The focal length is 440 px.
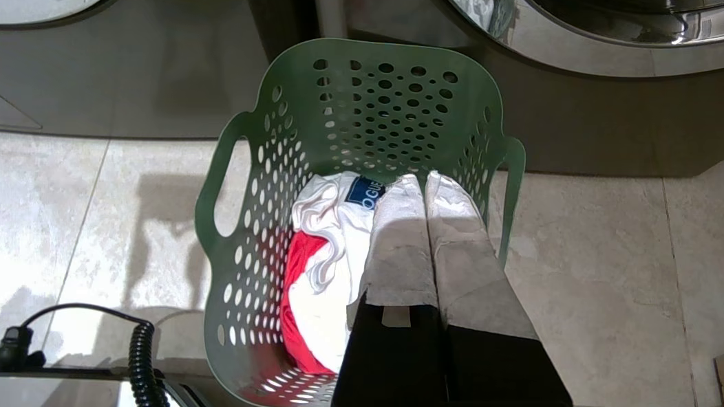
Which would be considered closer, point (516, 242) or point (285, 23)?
point (285, 23)

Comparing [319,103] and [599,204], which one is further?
[599,204]

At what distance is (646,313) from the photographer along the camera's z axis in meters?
0.679

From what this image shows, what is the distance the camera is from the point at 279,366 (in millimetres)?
552

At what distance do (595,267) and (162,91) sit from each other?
724 mm

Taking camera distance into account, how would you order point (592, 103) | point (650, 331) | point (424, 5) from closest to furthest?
1. point (424, 5)
2. point (592, 103)
3. point (650, 331)

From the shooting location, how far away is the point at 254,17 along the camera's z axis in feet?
1.719

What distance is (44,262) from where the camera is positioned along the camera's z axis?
28.79 inches

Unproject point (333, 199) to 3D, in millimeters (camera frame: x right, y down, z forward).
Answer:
(-39, -7, 618)

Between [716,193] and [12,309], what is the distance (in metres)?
1.176

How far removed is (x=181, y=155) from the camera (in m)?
0.792

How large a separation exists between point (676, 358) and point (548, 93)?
0.472 metres

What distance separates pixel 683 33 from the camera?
40.4cm

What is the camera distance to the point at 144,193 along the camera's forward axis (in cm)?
76.9

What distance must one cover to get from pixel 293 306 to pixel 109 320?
1.036 ft

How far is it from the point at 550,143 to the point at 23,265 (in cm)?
84.7

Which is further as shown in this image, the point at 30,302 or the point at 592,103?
the point at 30,302

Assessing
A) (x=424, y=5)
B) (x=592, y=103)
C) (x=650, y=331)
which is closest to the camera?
(x=424, y=5)

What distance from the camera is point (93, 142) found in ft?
2.637

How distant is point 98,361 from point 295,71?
0.523 m

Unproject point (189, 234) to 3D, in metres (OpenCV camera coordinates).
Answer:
(-0.283, 0.050, 0.744)

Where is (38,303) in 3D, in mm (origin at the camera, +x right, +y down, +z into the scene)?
(-501, 155, 709)

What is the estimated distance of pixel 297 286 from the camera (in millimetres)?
596
